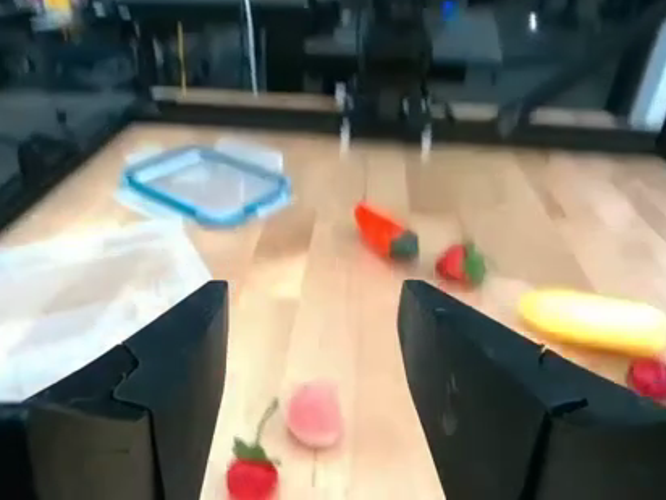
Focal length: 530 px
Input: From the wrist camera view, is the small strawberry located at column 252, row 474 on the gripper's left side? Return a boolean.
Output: true
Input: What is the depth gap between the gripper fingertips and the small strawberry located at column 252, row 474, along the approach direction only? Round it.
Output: It's 10 cm.
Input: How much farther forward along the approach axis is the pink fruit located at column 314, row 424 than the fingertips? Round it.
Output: I'd say 13 cm.
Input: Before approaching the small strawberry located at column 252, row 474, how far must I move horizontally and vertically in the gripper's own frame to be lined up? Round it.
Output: Go 2 cm to the left and 16 cm down.
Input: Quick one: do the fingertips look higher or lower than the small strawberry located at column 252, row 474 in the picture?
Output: The fingertips are higher in the picture.
